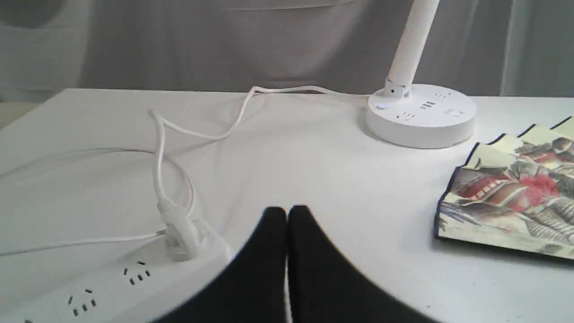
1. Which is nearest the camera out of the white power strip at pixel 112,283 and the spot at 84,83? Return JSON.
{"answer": "white power strip at pixel 112,283"}
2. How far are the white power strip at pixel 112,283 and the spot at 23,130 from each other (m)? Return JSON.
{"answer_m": 0.443}
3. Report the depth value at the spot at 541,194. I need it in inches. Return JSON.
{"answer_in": 16.2}
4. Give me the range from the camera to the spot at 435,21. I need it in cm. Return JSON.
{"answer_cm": 114.8}
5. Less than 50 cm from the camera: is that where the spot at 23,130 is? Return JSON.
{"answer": false}
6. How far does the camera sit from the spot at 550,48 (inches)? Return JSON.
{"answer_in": 45.7}
